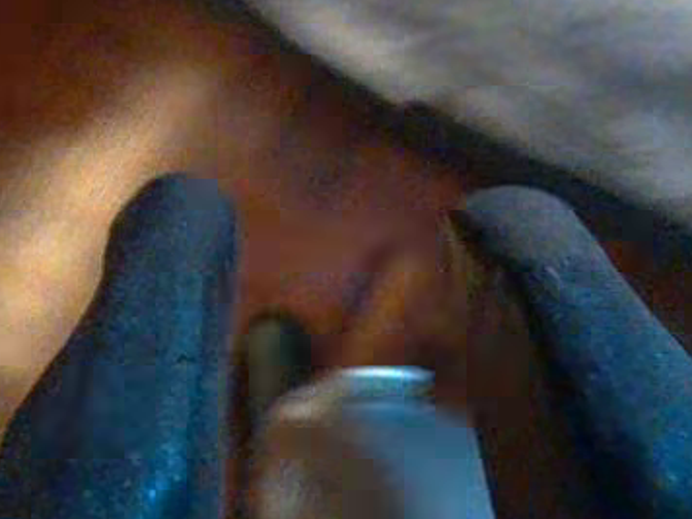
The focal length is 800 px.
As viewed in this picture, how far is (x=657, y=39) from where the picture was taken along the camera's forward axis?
12.57 inches

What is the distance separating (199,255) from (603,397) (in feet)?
0.130

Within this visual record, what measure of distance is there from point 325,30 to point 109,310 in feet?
1.405

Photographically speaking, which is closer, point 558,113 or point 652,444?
point 652,444

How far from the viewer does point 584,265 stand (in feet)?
0.262

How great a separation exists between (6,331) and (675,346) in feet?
2.050

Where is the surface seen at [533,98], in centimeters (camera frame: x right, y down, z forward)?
(10.0, -8.7, 42.2)

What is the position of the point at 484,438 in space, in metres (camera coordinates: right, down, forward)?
(0.016, 0.020, 0.095)

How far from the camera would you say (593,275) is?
78mm

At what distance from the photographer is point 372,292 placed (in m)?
0.656

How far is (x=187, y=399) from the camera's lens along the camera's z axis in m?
0.063

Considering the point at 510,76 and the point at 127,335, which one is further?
the point at 510,76

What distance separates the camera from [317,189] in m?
0.641

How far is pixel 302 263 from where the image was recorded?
2.117 feet

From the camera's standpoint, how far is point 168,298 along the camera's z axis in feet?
0.230

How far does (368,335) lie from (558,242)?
1.896 ft

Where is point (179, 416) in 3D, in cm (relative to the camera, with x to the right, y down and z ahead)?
(-1.3, 1.2, 6.1)

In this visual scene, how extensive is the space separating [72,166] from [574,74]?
404 millimetres

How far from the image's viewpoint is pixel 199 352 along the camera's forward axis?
0.067 m

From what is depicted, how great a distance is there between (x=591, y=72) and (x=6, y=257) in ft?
1.534
